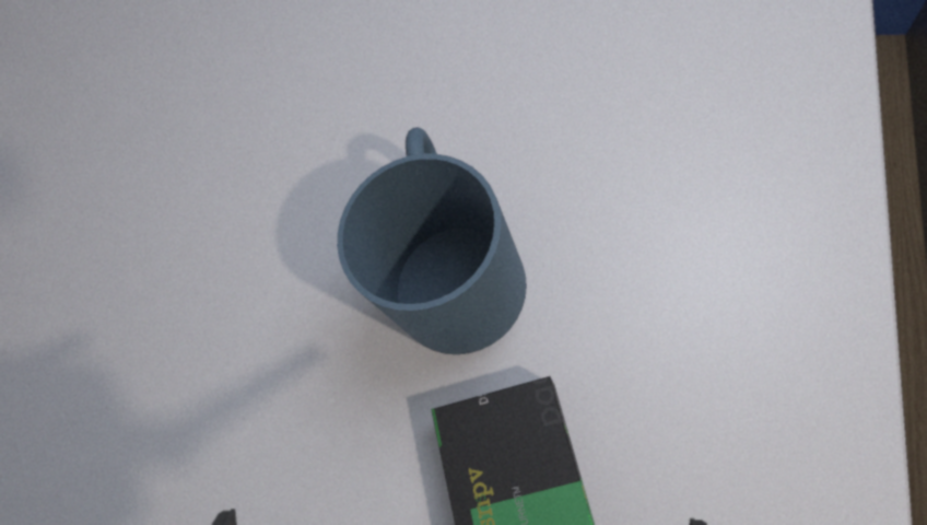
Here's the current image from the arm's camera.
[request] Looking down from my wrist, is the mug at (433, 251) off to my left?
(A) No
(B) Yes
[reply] B
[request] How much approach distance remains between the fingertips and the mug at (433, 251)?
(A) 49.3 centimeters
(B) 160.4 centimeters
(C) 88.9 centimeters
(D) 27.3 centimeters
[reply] D
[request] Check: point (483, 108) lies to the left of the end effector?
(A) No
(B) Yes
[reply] A
